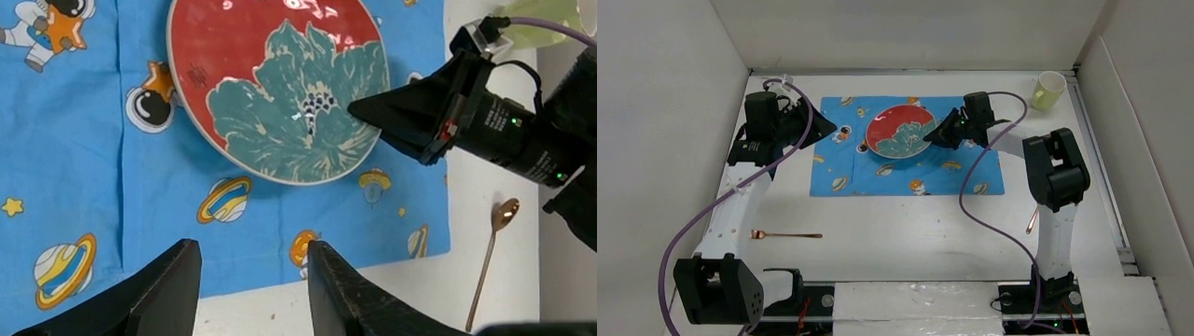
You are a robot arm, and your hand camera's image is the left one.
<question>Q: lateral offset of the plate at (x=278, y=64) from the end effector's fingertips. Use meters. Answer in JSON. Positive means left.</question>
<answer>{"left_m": -0.015}</answer>
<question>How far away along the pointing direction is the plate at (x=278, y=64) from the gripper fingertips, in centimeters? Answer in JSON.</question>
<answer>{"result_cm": 26.6}</answer>
